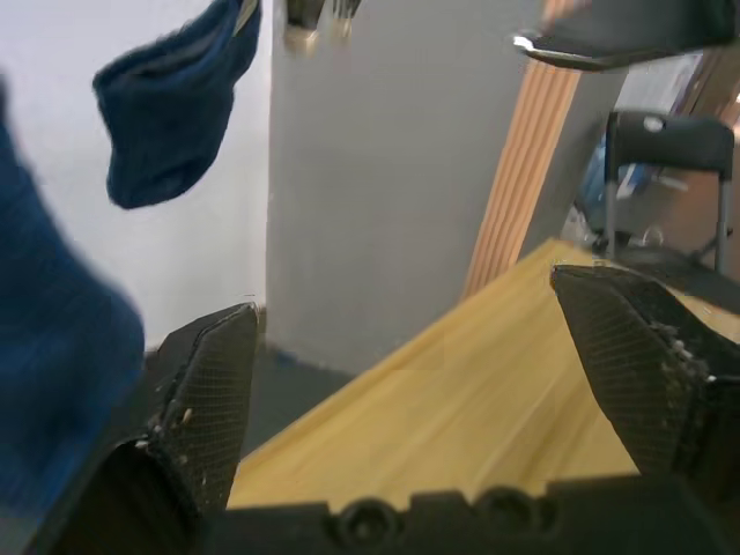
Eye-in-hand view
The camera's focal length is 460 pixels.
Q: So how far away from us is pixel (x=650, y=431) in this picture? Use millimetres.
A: approximately 72 mm
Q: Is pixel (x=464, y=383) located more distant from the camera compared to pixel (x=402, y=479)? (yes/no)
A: yes
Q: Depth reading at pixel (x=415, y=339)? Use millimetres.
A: approximately 340 mm
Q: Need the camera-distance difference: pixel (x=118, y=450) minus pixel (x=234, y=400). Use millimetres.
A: approximately -28 mm
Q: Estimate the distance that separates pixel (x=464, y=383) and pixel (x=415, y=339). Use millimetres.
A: approximately 48 mm
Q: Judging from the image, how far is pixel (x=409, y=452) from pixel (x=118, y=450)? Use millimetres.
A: approximately 226 mm
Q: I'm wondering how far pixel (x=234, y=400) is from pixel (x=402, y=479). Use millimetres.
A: approximately 189 mm
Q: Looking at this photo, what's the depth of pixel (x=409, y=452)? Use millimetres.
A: approximately 264 mm
